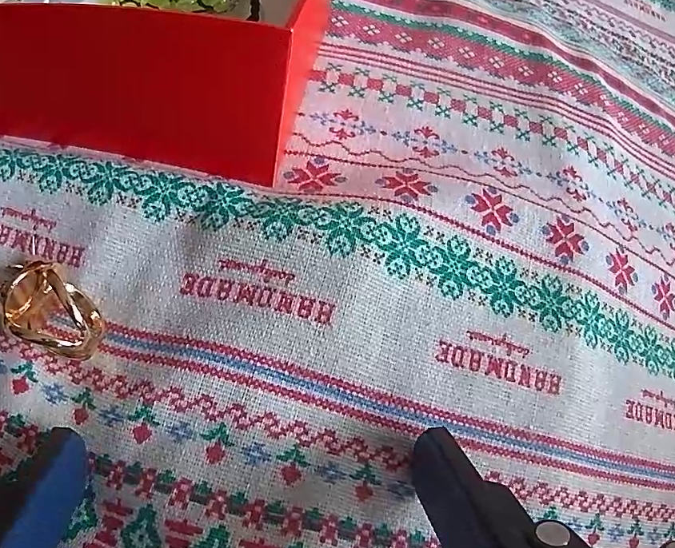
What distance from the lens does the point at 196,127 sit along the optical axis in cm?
13.1

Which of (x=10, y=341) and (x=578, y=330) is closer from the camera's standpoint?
(x=10, y=341)

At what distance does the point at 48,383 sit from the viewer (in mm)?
107

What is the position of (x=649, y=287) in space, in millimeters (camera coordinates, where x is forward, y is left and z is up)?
(161, -121, -3)

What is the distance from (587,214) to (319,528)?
0.140 meters

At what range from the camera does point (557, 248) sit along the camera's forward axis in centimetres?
15.2

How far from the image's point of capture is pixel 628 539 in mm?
118

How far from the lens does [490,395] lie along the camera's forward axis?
5.11 inches

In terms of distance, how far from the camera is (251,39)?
0.342 feet

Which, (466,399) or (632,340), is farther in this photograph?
(632,340)

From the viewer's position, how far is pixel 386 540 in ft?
0.345

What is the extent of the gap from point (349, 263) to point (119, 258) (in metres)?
0.063

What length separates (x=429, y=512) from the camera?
0.099 meters

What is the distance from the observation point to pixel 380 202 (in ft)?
0.465

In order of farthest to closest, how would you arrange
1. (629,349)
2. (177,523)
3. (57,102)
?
1. (629,349)
2. (57,102)
3. (177,523)

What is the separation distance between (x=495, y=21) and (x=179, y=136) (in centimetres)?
17.4

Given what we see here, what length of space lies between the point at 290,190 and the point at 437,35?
0.397 feet

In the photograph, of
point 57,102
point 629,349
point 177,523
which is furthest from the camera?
point 629,349

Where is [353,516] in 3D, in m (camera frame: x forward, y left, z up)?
(0.107, -0.005, -0.057)

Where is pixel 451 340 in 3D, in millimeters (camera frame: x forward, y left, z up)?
(134, -32, -18)

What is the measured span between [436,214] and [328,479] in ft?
0.266

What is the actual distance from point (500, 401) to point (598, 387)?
3.9cm
